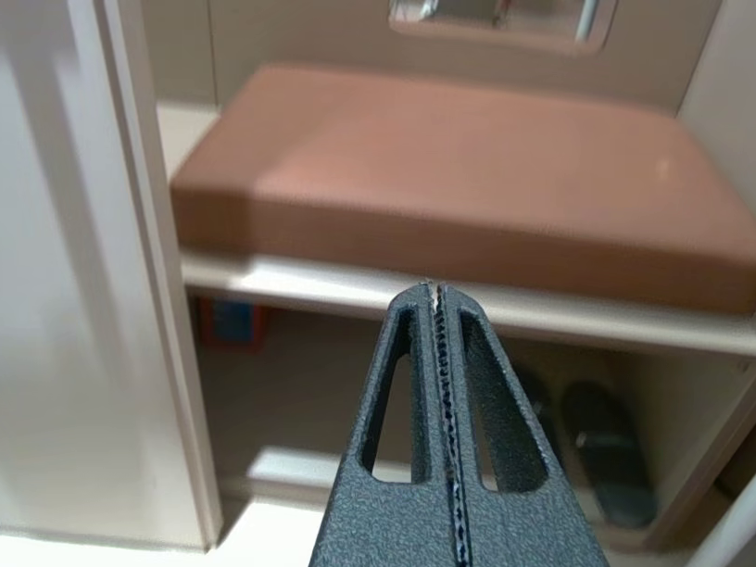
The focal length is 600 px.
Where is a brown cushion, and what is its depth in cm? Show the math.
Pixel: (457, 182)
Opposite edges: (194, 150), (751, 217)
Apparent size = √((751 − 194)² + (217 − 150)²) = 561 px
Physical size ≈ 66.3 cm
Distance = focal length × physical size / apparent size = 600 × 66.3 / 561 = 70.9 cm
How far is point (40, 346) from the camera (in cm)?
62.4
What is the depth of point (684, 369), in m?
0.834
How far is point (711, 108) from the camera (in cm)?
85.0
